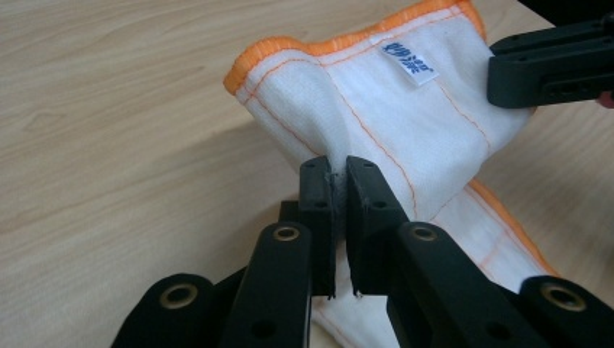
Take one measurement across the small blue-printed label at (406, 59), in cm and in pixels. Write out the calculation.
True size: about 2.5 cm
Edge pixels: (388, 42), (429, 79)
Apparent size = sqrt((429 - 388)^2 + (79 - 42)^2) = 55 px
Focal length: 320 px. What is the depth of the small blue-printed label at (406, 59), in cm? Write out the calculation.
Distance = focal length * true size / apparent size = 320 * 2.5 / 55 = 14.5 cm
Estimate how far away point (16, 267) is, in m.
0.14
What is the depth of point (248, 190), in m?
0.18
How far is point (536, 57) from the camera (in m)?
0.11
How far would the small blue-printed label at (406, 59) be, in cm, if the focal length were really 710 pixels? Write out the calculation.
Distance = focal length * true size / apparent size = 710 * 2.5 / 55 = 32.3 cm
